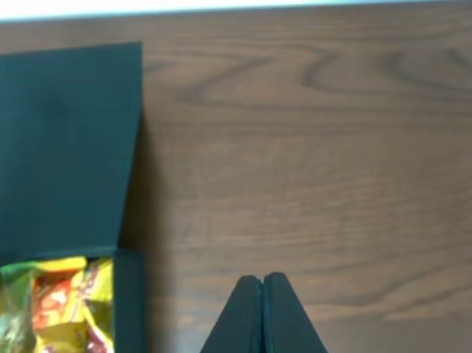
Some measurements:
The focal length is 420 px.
(1) Along the approach direction, how far is the lid at <22, 198> past the fingertips?
Solution: 26 cm forward.
(2) Left or right: where is the lid at <22, 198> relative to the jaws?
Solution: Left, that's it.
